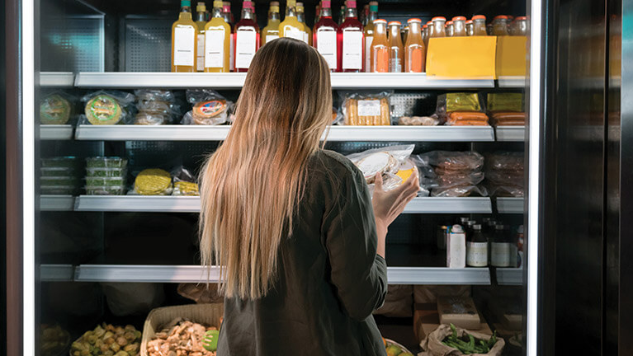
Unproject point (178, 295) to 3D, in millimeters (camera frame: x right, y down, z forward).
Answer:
(-706, 602, 2599)

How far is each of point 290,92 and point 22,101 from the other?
1.05 m

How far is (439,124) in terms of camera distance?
230 centimetres

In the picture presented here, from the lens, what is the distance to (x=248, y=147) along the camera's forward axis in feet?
3.93

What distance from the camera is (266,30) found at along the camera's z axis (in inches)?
85.5

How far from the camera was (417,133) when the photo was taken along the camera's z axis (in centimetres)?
202

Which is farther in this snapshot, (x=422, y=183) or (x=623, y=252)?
(x=422, y=183)

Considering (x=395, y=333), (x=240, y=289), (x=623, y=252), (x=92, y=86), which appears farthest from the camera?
(x=395, y=333)

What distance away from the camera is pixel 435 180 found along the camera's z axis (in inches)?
90.2

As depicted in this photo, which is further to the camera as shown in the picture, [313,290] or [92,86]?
[92,86]

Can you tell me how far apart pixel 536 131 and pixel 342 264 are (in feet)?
3.08

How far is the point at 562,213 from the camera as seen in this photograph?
172 centimetres

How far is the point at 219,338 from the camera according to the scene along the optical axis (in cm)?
137

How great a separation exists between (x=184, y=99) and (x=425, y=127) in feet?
3.77

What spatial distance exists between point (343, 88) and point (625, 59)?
1078 millimetres

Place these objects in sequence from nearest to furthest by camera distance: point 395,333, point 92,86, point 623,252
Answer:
point 623,252 → point 92,86 → point 395,333

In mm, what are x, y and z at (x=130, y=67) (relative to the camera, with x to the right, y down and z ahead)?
(-909, -540, 2482)

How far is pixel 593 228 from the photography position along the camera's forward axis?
1704 millimetres

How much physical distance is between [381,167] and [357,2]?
2.82 ft

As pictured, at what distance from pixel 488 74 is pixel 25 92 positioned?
5.50 ft

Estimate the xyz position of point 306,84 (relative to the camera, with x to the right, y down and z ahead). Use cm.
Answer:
(-2, -22, 122)

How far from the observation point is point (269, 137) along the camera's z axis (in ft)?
3.89

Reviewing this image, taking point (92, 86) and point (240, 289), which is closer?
point (240, 289)
